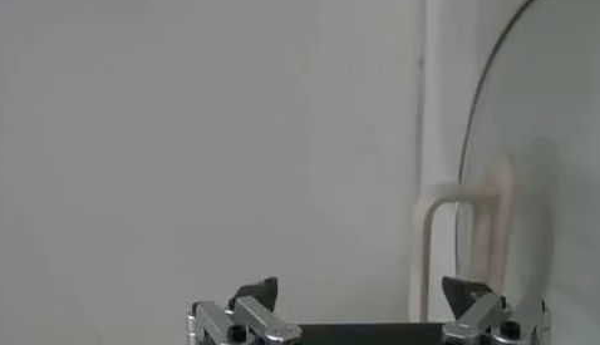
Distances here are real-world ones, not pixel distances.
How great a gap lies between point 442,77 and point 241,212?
1.023 ft

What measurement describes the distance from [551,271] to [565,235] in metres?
0.025

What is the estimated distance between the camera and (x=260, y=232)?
572mm

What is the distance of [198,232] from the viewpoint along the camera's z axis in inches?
22.87

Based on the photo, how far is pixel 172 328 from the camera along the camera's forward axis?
610 millimetres

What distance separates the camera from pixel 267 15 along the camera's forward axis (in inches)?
20.66

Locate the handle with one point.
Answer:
[422,245]

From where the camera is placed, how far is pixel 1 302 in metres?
0.628

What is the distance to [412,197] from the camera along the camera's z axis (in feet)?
1.789

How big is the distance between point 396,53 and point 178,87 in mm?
281

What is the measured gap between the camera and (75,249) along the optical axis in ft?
1.977

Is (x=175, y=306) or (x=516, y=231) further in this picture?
(x=175, y=306)

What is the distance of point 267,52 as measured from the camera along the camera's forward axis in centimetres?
53.2

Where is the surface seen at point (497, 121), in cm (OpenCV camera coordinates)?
(13.6, -3.5, 27.2)

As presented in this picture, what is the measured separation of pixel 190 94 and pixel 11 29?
0.771 ft

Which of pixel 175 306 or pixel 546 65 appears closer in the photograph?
pixel 546 65

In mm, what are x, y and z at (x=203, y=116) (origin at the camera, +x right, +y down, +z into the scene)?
(-123, -73, 553)

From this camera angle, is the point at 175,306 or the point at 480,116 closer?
the point at 480,116
